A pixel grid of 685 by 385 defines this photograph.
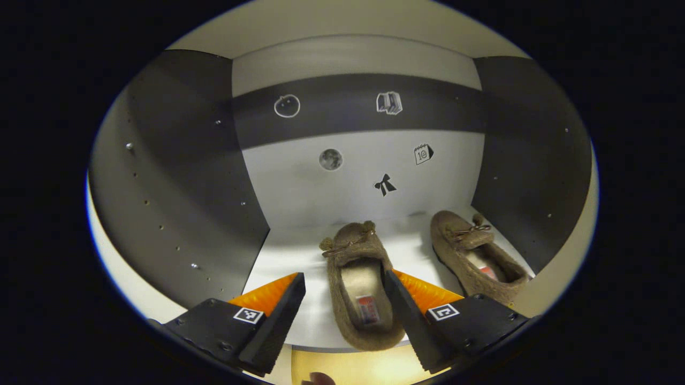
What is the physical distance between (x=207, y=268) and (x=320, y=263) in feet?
0.596

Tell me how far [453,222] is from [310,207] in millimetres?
268

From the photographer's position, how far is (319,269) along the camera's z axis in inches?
10.00

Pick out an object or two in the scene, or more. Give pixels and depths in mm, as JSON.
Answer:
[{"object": "cabinet shelf", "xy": [417, 251], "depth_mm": 267}]

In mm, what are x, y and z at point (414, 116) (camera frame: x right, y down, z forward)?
(127, -156, 254)

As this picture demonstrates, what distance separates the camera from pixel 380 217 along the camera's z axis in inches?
14.25

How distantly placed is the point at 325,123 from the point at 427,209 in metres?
0.298

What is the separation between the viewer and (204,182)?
6.50 inches

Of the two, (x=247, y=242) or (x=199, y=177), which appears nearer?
(x=199, y=177)

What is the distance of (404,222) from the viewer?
35.0 cm

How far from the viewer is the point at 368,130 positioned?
0.267 metres

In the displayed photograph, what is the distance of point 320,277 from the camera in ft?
0.780

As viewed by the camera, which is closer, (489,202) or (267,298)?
(267,298)

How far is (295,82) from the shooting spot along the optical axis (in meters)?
0.215

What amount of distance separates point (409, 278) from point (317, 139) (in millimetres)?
257

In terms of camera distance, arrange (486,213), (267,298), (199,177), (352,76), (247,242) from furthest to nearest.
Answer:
(486,213) → (247,242) → (352,76) → (199,177) → (267,298)

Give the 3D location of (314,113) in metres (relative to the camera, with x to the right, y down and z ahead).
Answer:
(-0.045, -0.150, 0.247)

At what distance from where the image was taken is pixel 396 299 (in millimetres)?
100
